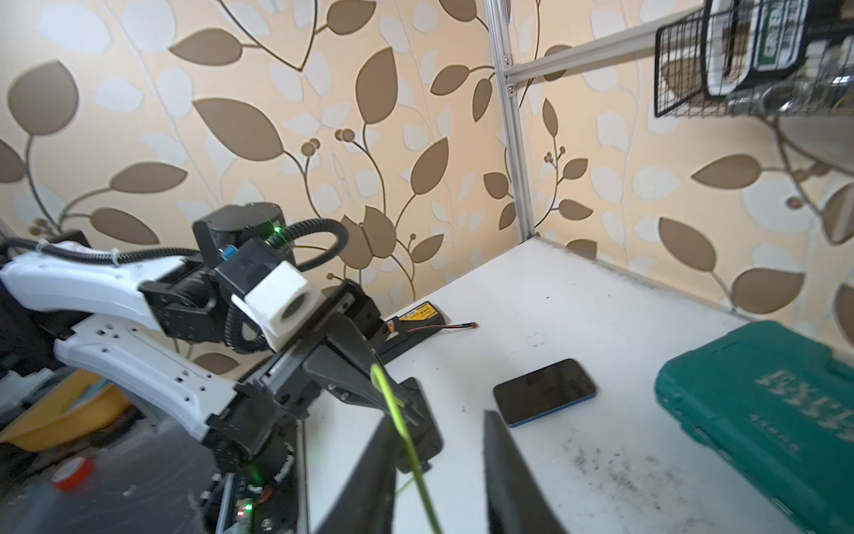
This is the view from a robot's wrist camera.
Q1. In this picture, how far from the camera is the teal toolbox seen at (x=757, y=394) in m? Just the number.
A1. 0.332

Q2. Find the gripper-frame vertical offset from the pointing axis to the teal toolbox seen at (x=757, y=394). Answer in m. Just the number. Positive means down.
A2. 0.184

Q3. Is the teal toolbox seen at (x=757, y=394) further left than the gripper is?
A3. No

